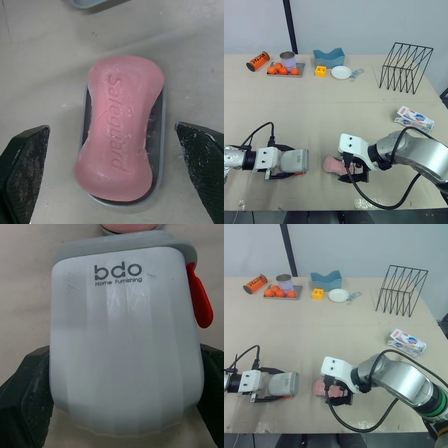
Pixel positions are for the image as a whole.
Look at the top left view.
Is the pink soap bar at column 120, row 126 in excess of 2 inches from the lens? Answer yes or no.
Yes.
What's the straight distance from pixel column 205, row 208 over to the pink soap bar at column 120, row 126?
2.0 inches.
distance from pixel column 100, row 104 to pixel column 41, row 143?
1.5 inches.
